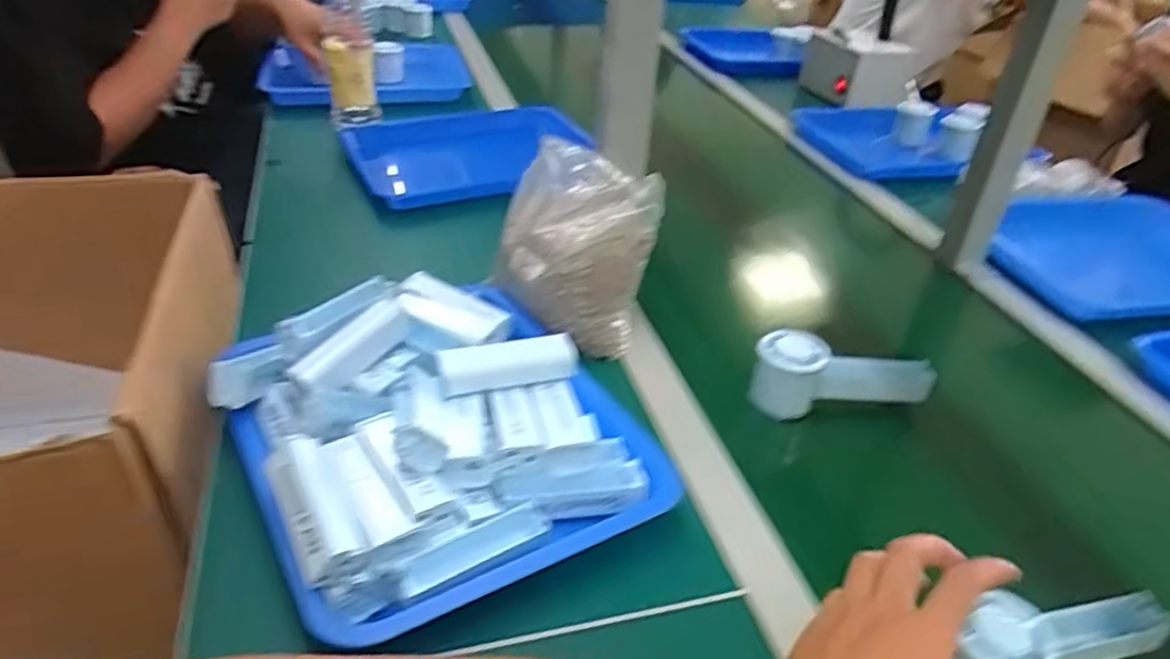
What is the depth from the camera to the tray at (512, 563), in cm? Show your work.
Opposite edges: (291, 596), (648, 428)
Real size across the view: about 29.4 cm
Size in pixels = sqrt((648 - 291)^2 + (596 - 428)^2) = 395 px
Focal length: about 790 px
Distance from the camera = focal length * real size / size in pixels = 790 * 29.4 / 395 = 58.8 cm
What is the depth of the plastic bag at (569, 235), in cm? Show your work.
Opposite edges: (601, 154), (552, 332)
Real size across the view: about 17.2 cm
Size in pixels = sqrt((601 - 552)^2 + (332 - 154)^2) = 185 px
Distance from the camera = focal length * real size / size in pixels = 790 * 17.2 / 185 = 73.4 cm
